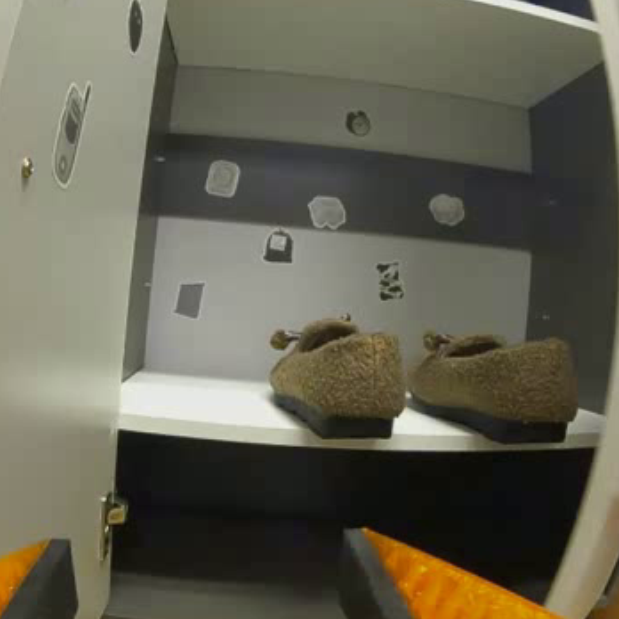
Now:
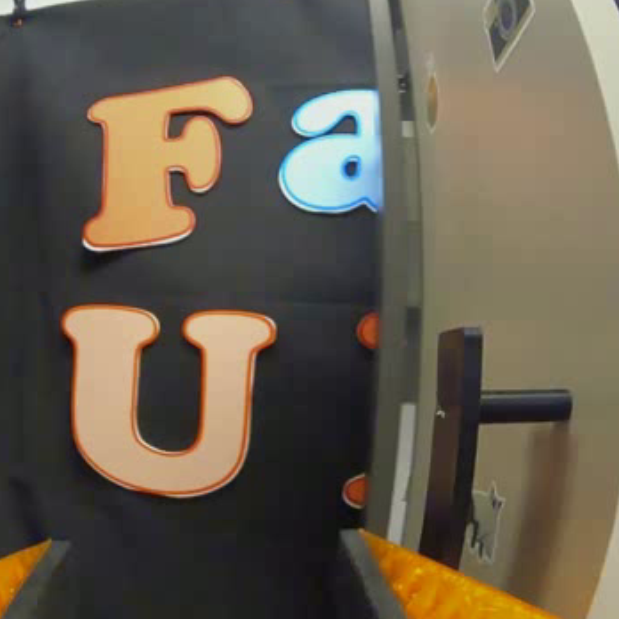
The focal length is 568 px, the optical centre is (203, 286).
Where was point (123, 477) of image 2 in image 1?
out of view
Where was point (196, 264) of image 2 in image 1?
hidden
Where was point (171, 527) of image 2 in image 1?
out of view
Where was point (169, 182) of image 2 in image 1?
hidden
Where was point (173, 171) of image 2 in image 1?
hidden
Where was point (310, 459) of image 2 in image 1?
hidden
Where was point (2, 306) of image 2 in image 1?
out of view
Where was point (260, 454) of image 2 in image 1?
hidden
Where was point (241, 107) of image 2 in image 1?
out of view
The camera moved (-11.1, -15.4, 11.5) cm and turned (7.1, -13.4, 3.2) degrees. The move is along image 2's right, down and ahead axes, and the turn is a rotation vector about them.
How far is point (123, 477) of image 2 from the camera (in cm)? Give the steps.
Match in image 1: out of view, so can't triangulate
Depth by eye ≈ 88.3 cm
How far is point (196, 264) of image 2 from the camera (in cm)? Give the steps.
Match in image 1: hidden, so can't triangulate
Depth by eye ≈ 90.6 cm
